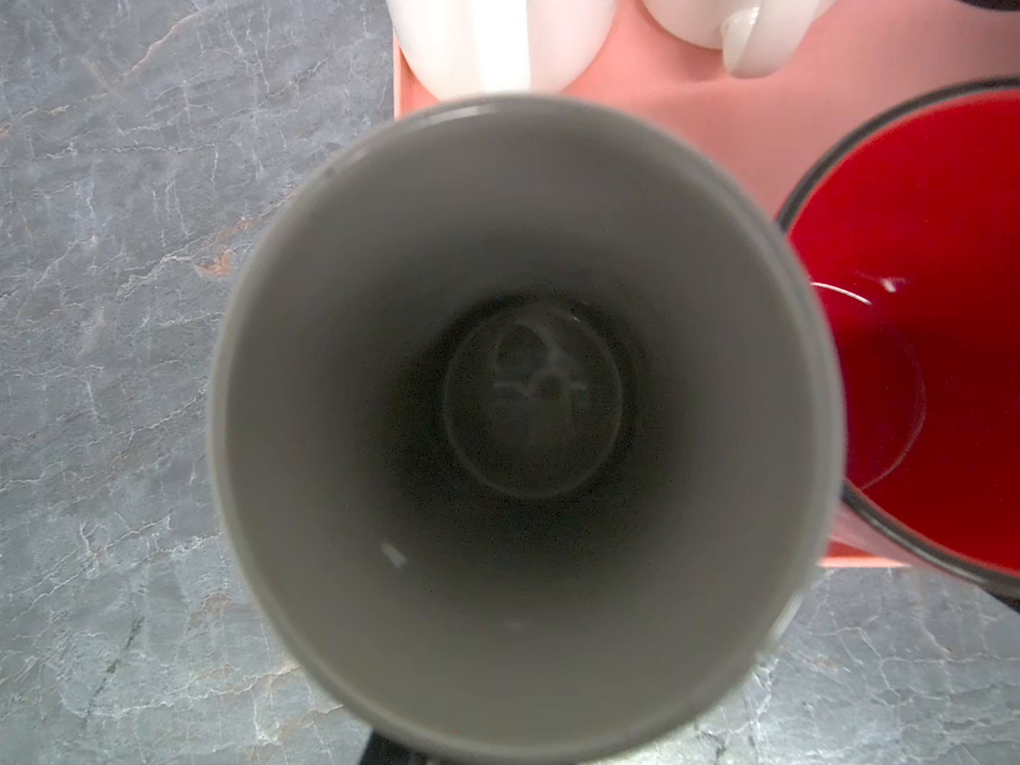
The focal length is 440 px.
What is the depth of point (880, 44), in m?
0.17
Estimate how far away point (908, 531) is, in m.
0.08
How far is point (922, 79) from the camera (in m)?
0.17
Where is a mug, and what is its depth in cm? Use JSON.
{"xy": [508, 56], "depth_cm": 12.7}
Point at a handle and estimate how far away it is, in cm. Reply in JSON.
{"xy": [763, 31], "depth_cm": 13.4}
